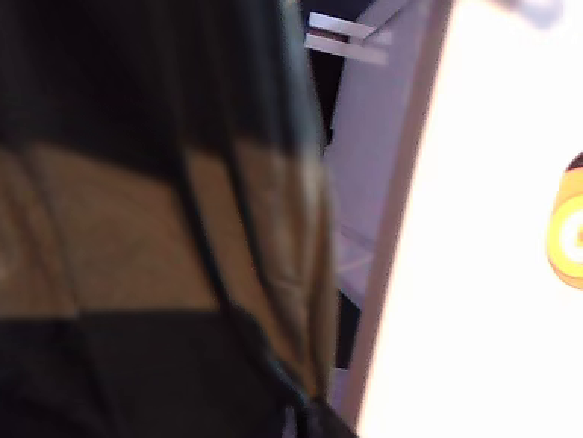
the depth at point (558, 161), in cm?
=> 23 centimeters.
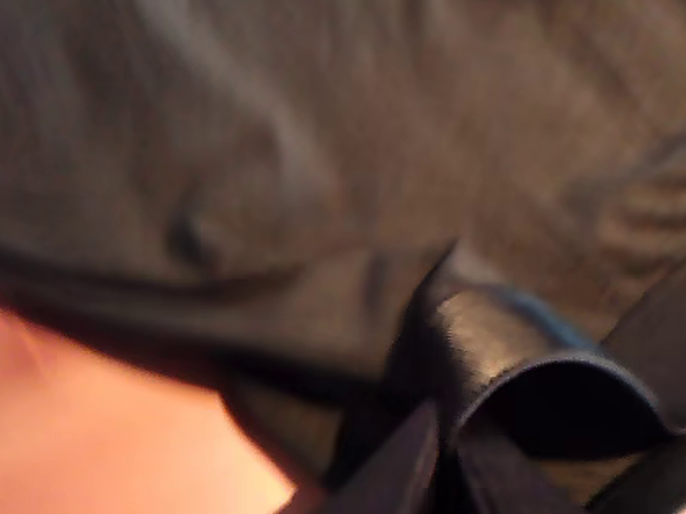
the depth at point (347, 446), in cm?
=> 18 centimeters.
